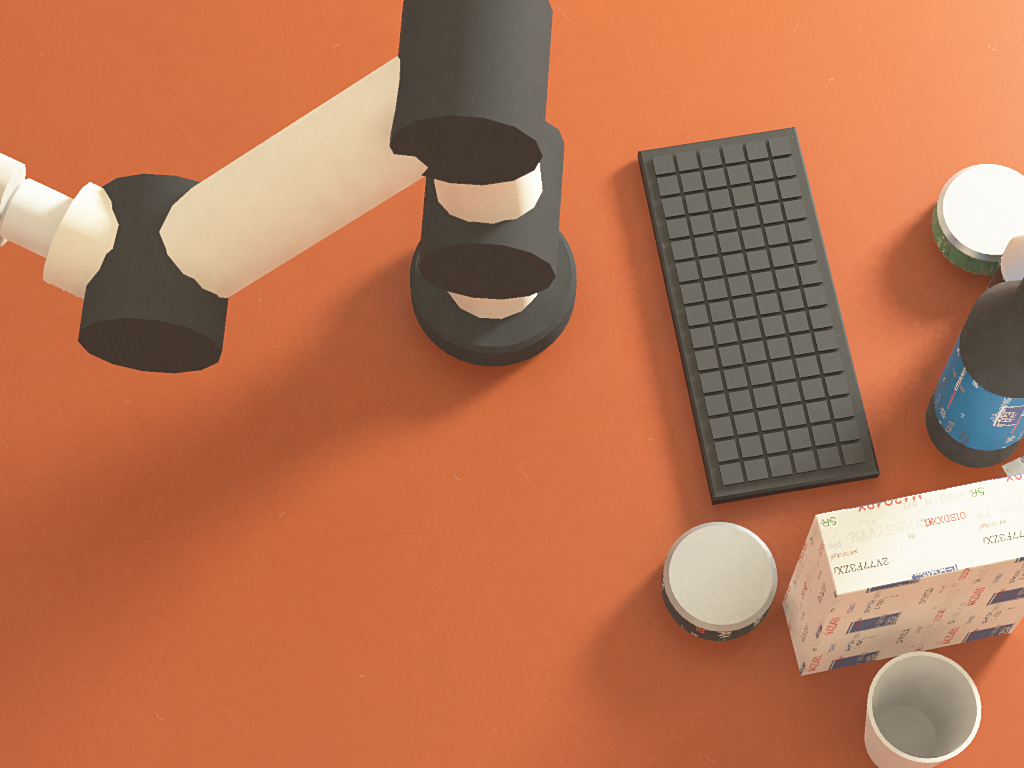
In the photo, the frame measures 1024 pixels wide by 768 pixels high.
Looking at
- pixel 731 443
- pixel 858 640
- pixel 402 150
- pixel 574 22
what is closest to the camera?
pixel 402 150

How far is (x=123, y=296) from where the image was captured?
162.0cm

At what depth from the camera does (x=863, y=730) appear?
70.15 inches

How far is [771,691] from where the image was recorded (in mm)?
1792

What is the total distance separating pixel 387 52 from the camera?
1.988 meters

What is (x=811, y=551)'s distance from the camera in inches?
65.29

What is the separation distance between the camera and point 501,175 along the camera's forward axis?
1.593m

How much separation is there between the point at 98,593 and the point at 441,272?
36.1cm

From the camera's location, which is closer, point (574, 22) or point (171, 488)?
point (171, 488)

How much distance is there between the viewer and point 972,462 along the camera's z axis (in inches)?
72.70

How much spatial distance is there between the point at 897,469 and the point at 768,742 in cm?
23.9

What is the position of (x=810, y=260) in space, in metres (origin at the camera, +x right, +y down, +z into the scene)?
(0.235, -0.097, 1.901)

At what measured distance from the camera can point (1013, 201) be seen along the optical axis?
1900 millimetres

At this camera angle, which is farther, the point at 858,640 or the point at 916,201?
the point at 916,201

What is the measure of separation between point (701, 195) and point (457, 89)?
0.439 meters

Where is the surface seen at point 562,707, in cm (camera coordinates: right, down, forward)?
(3.7, 24.0, 178.8)

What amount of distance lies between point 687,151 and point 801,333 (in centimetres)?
18.0

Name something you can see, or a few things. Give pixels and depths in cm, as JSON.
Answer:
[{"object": "keyboard", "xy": [756, 316], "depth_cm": 188.7}, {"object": "cup", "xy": [920, 711], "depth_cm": 178.3}]
